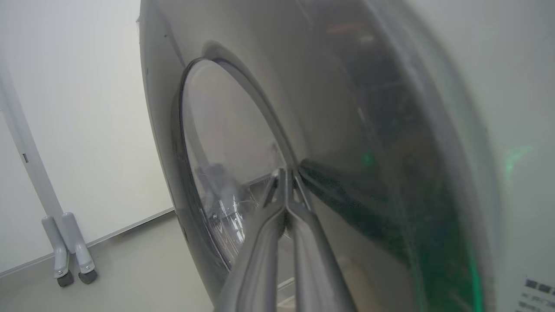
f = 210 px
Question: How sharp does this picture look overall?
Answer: The picture is somewhat soft and hazy, with the nearby gripper looking blurry.

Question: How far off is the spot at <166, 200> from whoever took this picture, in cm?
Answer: Estimated at 106.4 cm.

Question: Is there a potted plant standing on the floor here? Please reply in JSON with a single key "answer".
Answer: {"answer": "no"}

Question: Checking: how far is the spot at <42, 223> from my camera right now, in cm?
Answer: 79.9 cm from the camera.

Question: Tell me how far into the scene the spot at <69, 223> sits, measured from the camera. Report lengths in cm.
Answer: About 83.0 cm from the camera.

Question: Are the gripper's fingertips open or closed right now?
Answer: Closed, or nearly so

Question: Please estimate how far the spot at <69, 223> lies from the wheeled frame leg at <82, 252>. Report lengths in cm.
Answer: Somewhere around 13.3 cm.

